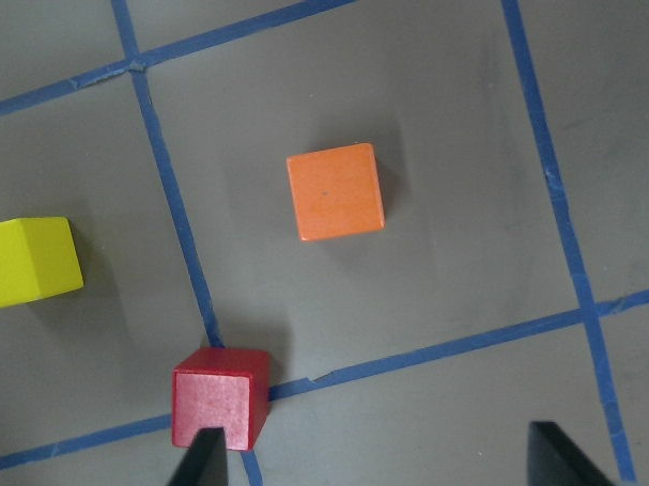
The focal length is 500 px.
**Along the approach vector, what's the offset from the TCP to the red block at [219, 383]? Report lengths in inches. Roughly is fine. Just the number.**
5

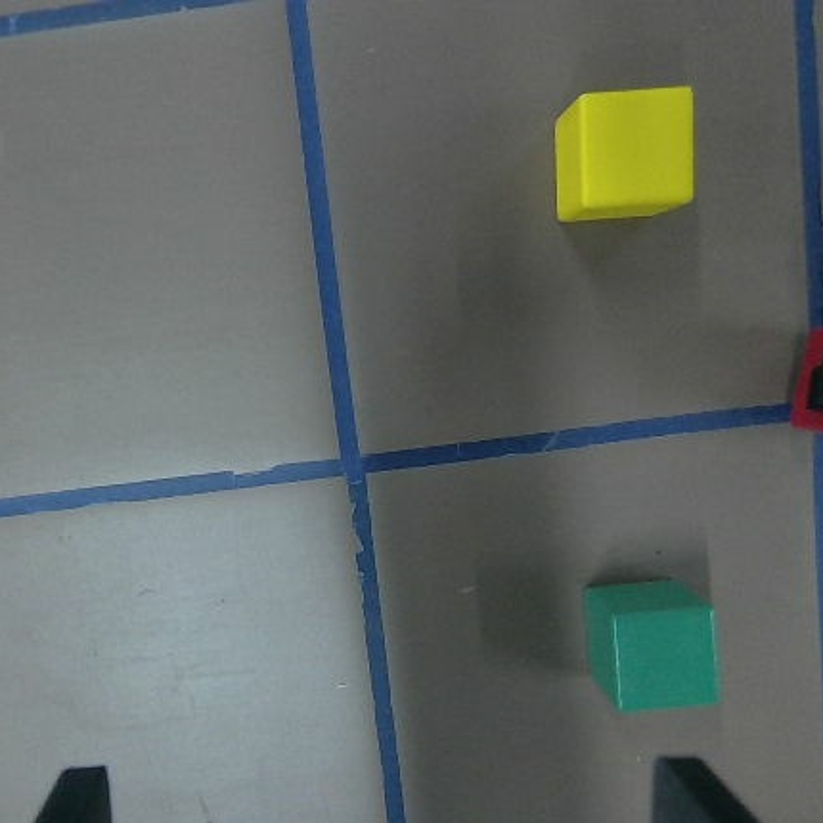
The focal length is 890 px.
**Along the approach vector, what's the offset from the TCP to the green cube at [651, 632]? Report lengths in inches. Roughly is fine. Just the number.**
10

